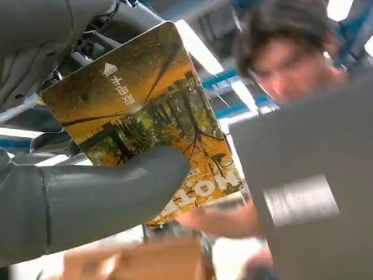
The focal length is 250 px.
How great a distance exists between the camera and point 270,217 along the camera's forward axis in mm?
315

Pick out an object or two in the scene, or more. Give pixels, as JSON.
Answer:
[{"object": "yellow-orange picture card", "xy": [151, 116]}]

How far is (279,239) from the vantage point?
12.48 inches

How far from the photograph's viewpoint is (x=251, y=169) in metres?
0.313

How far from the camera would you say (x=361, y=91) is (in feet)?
0.911

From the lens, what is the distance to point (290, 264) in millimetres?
318

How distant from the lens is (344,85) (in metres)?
0.281
